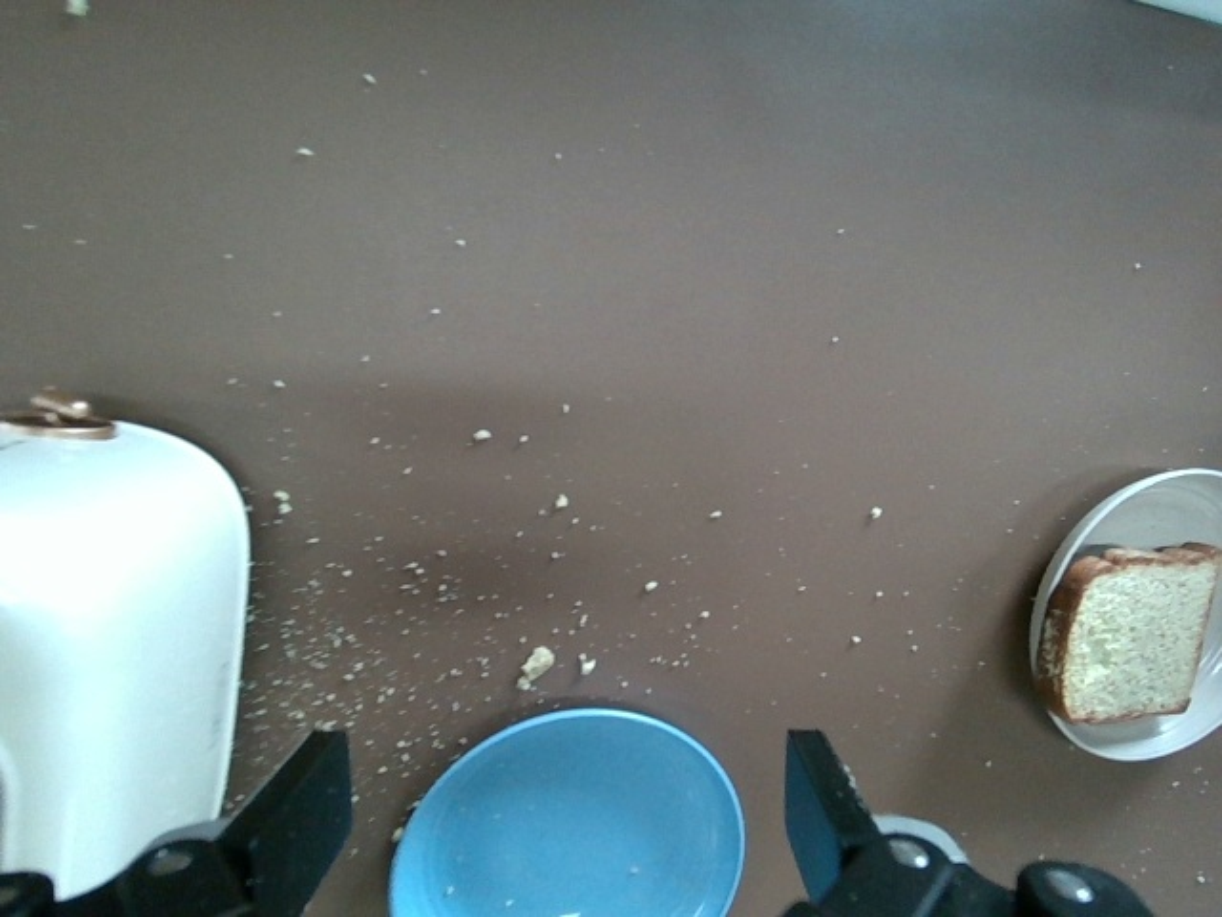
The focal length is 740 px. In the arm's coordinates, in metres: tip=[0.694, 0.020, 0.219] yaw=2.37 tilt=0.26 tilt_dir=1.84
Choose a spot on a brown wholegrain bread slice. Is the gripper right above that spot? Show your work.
Brown wholegrain bread slice: pixel (1121, 635)
Going straight down, the gripper lands at: (498, 496)
Gap right in the picture ≈ 0.366 m
Gap up in the picture ≈ -0.105 m
Picture right, in the arm's axes = (cos(yaw), sin(yaw)) = (cos(2.37), sin(2.37)) = (-0.717, 0.697)
Picture up, in the arm's axes = (-sin(yaw), cos(yaw)) = (-0.697, -0.717)
Move = gap right · picture right + gap up · picture up = 0.366 · (-0.717, 0.697) + (-0.105) · (-0.697, -0.717) = (-0.189, 0.330) m
New position = tip + move = (0.694, 0.020) + (-0.189, 0.330) = (0.505, 0.350) m
Length of the move = √((-0.189)² + 0.330²) = 0.380 m
Lined up (within 0.02 m)? 0.380 ≥ 0.02, so no
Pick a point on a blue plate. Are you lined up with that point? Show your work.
Blue plate: pixel (592, 812)
Going straight down, the gripper lands at: (498, 496)
Gap right in the picture ≈ 0.043 m
Gap up in the picture ≈ -0.187 m
Picture right, in the arm's axes = (cos(yaw), sin(yaw)) = (cos(2.37), sin(2.37)) = (-0.717, 0.697)
Picture up, in the arm's axes = (-sin(yaw), cos(yaw)) = (-0.697, -0.717)
Move = gap right · picture right + gap up · picture up = 0.043 · (-0.717, 0.697) + (-0.187) · (-0.697, -0.717) = (0.100, 0.164) m
New position = tip + move = (0.694, 0.020) + (0.100, 0.164) = (0.794, 0.184) m
Length of the move = √(0.100² + 0.164²) = 0.192 m
Lined up (within 0.02 m)? 0.192 ≥ 0.02, so no
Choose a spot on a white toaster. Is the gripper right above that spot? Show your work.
White toaster: pixel (125, 535)
Going straight down, the gripper lands at: (498, 496)
Gap right in the picture ≈ -0.128 m
Gap up in the picture ≈ 0.025 m (as if seen from straight overhead; perspective puts the point's pixel below the landing spot)
Picture right, in the arm's axes = (cos(yaw), sin(yaw)) = (cos(2.37), sin(2.37)) = (-0.717, 0.697)
Picture up, in the arm's axes = (-sin(yaw), cos(yaw)) = (-0.697, -0.717)
Move = gap right · picture right + gap up · picture up = -0.128 · (-0.717, 0.697) + 0.025 · (-0.697, -0.717) = (0.074, -0.107) m
New position = tip + move = (0.694, 0.020) + (0.074, -0.107) = (0.768, -0.087) m
Length of the move = √(0.074² + (-0.107)²) = 0.130 m
Lined up (within 0.02 m)? 0.130 ≥ 0.02, so no
